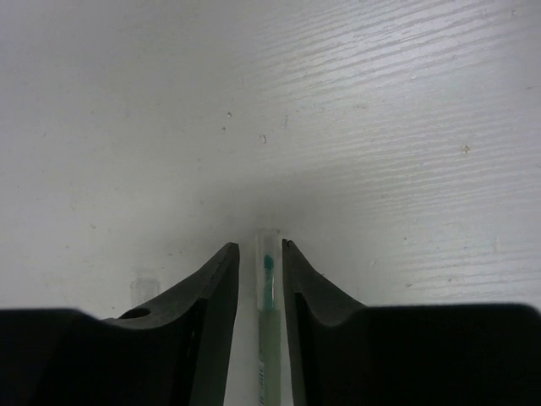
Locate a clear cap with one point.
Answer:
(268,276)

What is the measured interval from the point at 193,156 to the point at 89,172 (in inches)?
2.28

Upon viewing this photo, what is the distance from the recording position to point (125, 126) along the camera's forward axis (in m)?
0.161

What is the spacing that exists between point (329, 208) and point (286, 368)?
0.088m

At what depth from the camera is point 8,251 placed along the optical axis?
7.46 inches

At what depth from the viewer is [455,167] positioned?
14.0cm

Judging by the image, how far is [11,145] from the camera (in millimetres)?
174

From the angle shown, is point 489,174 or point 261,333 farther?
point 261,333

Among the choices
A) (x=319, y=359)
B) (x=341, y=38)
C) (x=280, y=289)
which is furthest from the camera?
(x=280, y=289)

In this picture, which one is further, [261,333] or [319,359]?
[261,333]

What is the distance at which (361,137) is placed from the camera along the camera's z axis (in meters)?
0.143

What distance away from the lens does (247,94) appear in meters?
0.148

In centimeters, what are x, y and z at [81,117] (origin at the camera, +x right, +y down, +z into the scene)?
(-9.4, -4.4, 16.3)

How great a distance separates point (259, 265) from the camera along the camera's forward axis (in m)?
0.165

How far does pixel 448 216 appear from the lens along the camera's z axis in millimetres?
144

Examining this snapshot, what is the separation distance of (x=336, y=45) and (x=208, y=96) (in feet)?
0.195

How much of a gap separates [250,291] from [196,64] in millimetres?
110

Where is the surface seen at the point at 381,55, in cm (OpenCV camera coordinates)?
(4.5, -6.1, 13.5)
